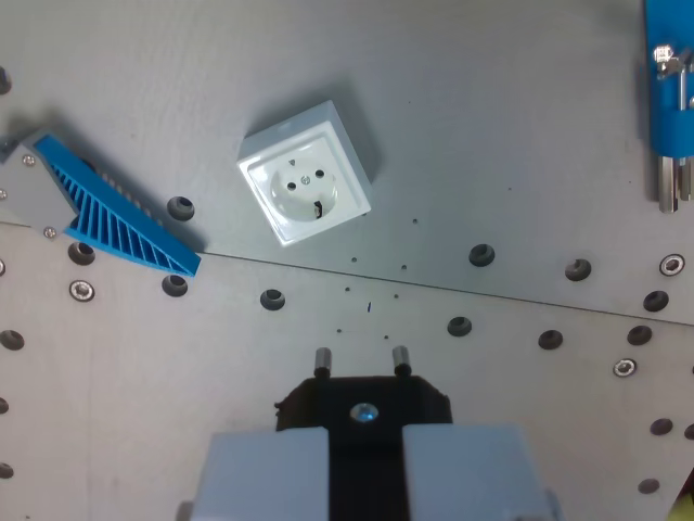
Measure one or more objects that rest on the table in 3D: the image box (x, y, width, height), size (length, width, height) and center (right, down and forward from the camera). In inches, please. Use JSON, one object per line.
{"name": "white power socket", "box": [237, 101, 134, 144], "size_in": [2.5, 2.4, 2.0], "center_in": [-0.9, -2.2, 16.0]}

